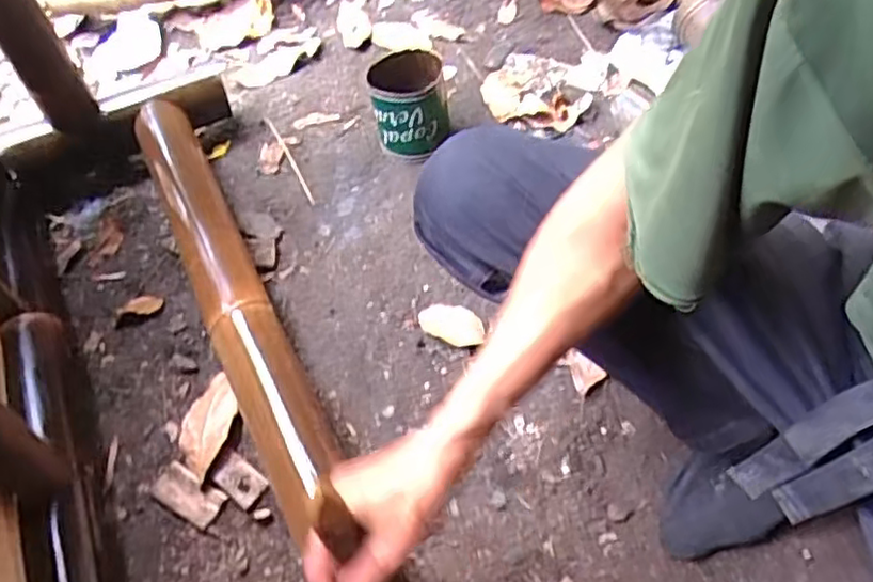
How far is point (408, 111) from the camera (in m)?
0.92
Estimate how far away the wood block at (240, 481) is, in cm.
71.0
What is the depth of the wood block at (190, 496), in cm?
71.0
